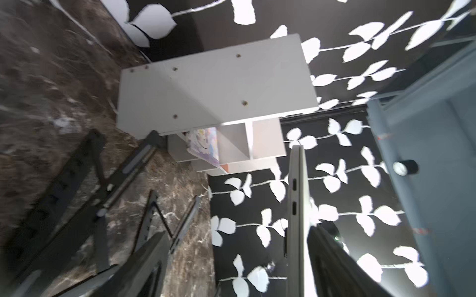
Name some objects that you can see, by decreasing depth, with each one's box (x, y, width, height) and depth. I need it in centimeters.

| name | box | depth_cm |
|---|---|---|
| white wooden shelf | [168, 118, 118, 58] | 59.2 |
| colorful book | [186, 127, 40, 45] | 40.1 |

